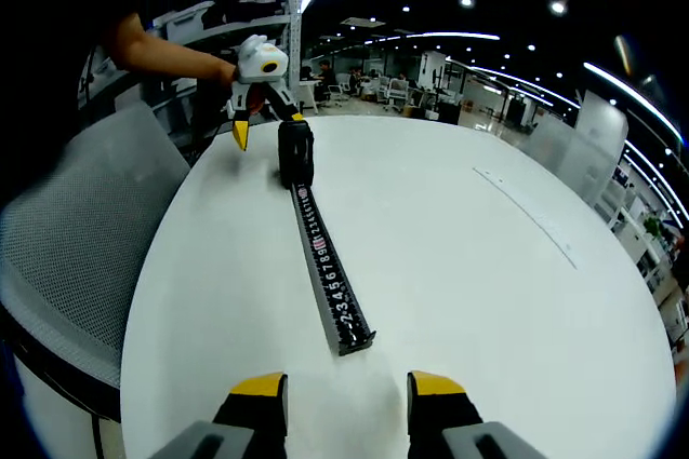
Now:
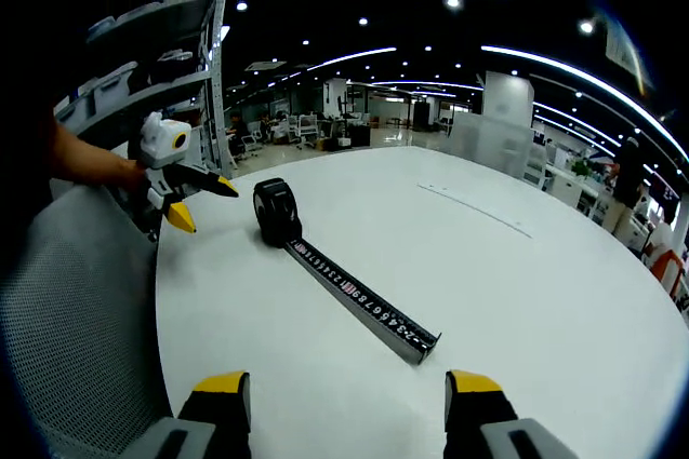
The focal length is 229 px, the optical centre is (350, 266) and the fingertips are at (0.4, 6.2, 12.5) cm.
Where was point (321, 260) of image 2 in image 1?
[312, 209]
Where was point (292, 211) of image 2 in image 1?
[305, 153]
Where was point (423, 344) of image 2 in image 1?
[354, 335]
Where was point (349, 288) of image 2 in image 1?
[319, 244]
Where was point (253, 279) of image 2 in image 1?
[247, 211]
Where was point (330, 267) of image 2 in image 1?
[315, 217]
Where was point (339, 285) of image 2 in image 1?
[312, 238]
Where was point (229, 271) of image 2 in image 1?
[234, 199]
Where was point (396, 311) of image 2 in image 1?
[347, 284]
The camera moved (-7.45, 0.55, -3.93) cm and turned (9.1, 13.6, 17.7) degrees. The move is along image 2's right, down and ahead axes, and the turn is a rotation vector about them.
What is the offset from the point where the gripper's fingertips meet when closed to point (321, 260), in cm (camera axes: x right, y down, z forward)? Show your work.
In image 1: (312, 209)
Lens distortion: small
Corrected for the turn = (312, 209) rotated by (-9.1, -13.6, -17.7) degrees = (244, 267)
Disparity in x = 244 - 321 = -77 px
Pixels from centre = 244 - 350 = -106 px
Depth = (focal length * move right - pixels from centre * move ahead) / disparity = (229 * (-7.45) - (-106) * (-3.93)) / (-77) = (-1706.05 - 416.58) / (-77) = -2122.63 / (-77) = 27.6 cm
Right of the camera = (x - centre x) * depth / focal length = (321 - 350) * 27.6 / 229 = -3.5 cm
Down from the camera = (y - centre y) * depth / focal length = (260 - 266) * 27.6 / 229 = -0.7 cm
From the fingertips = (right, down, depth) - fingertips = (-3.5, -0.7, 27.6) - (0.4, 6.2, 12.5) = (-3.9, -6.9, 15.1) cm
Between the fingers? no
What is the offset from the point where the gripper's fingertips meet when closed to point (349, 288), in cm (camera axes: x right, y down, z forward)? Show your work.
In image 1: (319, 244)
Lens distortion: small
Corrected for the turn = (319, 244) rotated by (-9.1, -13.6, -17.7) degrees = (261, 300)
Disparity in x = 261 - 349 = -88 px
Pixels from centre = 261 - 350 = -89 px
Depth = (focal length * move right - pixels from centre * move ahead) / disparity = (229 * (-7.45) - (-89) * (-3.93)) / (-88) = (-1706.05 - 349.77) / (-88) = -2055.82 / (-88) = 23.4 cm
Right of the camera = (x - centre x) * depth / focal length = (349 - 350) * 23.4 / 229 = -0.1 cm
Down from the camera = (y - centre y) * depth / focal length = (288 - 266) * 23.4 / 229 = 2.2 cm
From the fingertips = (right, down, depth) - fingertips = (-0.1, 2.2, 23.4) - (0.4, 6.2, 12.5) = (-0.5, -4.0, 10.9) cm
Between the fingers? no
